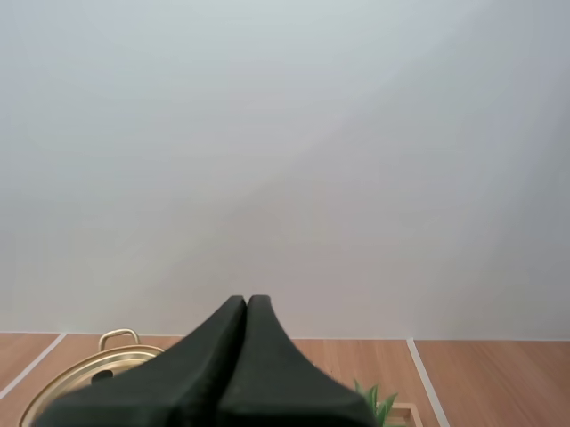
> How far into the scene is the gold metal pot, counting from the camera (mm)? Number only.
450
